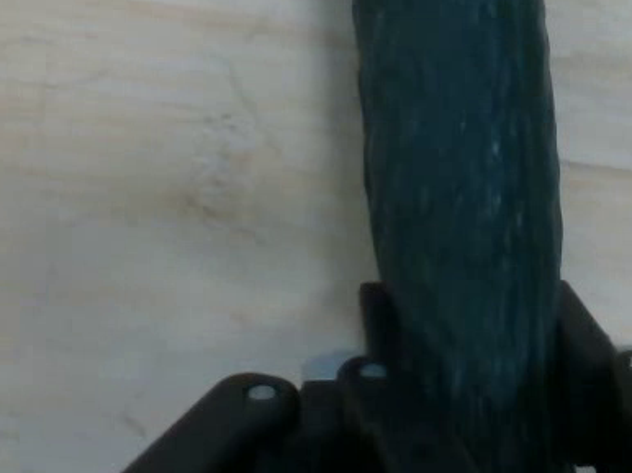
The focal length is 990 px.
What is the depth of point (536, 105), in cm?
17.4
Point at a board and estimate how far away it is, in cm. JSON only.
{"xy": [31, 162], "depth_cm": 21.8}
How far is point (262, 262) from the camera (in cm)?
21.0
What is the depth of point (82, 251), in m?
0.21
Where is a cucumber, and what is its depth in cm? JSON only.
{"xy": [446, 113], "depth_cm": 17.1}
